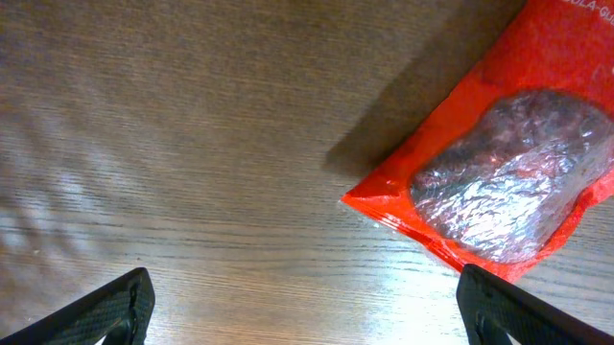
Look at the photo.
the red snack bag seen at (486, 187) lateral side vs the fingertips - Right
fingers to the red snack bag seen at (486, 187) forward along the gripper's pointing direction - 42 mm
